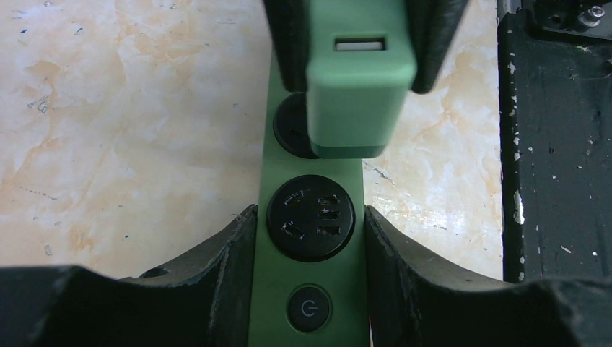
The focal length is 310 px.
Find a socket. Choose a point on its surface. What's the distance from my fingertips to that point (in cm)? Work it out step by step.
Where the fingertips would meet: pixel (311, 214), depth ≈ 14.9 cm
Socket: pixel (311, 209), depth ≈ 12.6 cm
Ahead = object depth − fingertip depth = 12.6 − 14.9 = -2.3 cm
Right of the fingertips ≈ 0.0 cm
Down from the fingertips ≈ -0.5 cm
Distance = √(ahead² + right² + down²) = √((-2.3)² + 0.0² + (-0.5)²) = 2.4 cm
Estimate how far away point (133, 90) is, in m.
0.18
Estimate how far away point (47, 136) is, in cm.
17.2
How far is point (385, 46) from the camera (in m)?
0.07
